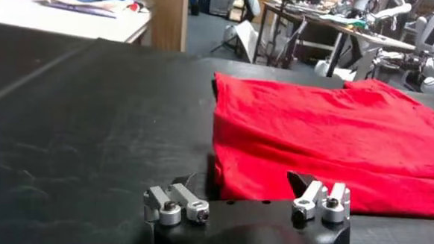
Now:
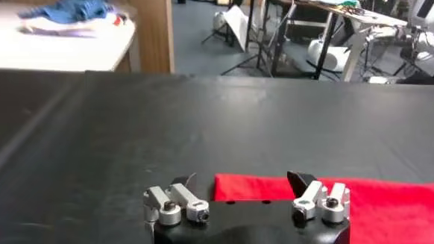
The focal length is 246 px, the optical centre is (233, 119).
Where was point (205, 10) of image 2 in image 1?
[217, 23]
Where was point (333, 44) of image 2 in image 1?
[340, 66]
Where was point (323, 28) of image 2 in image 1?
[330, 51]
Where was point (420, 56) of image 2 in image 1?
[426, 81]
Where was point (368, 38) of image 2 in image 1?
[375, 60]
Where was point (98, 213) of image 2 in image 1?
[94, 150]
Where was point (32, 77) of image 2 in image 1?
[43, 37]
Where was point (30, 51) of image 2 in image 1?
[44, 18]
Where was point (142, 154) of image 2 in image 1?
[146, 109]
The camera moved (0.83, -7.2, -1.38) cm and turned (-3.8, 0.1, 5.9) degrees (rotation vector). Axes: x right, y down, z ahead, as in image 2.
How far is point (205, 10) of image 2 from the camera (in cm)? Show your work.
Match in image 1: (217, 23)
Lens distortion: small
Corrected for the turn = (217, 23) rotated by (3.8, -0.1, -5.9) degrees = (205, 6)
Shift in y = 6 - 10 = -4 px, too small to triangulate
Depth by eye ≈ 500.0 cm
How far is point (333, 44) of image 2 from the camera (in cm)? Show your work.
Match in image 1: (340, 66)
Lens distortion: small
Corrected for the turn = (340, 66) rotated by (3.8, -0.1, -5.9) degrees = (334, 38)
Shift in y = 38 - 44 = -6 px, too small to triangulate
Depth by eye ≈ 298.0 cm
